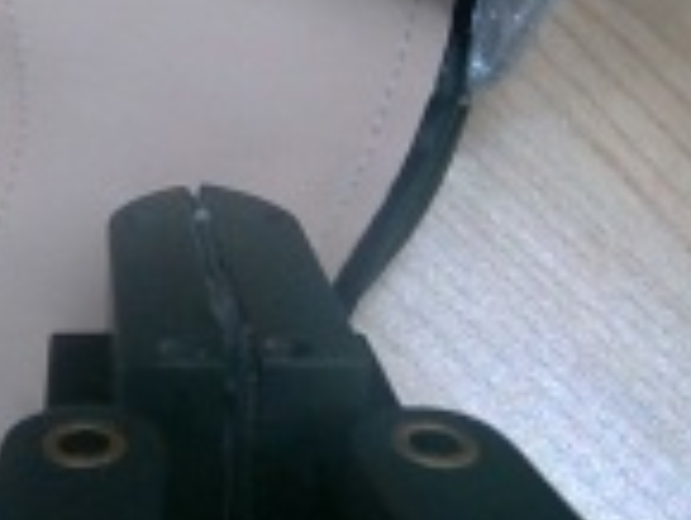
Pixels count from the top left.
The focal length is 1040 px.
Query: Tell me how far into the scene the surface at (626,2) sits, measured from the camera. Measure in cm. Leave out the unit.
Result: 17
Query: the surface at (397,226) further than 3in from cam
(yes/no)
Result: yes
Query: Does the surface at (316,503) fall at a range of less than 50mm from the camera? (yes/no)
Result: no
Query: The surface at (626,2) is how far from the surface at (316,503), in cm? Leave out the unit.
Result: 12
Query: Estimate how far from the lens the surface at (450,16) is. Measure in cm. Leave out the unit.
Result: 16
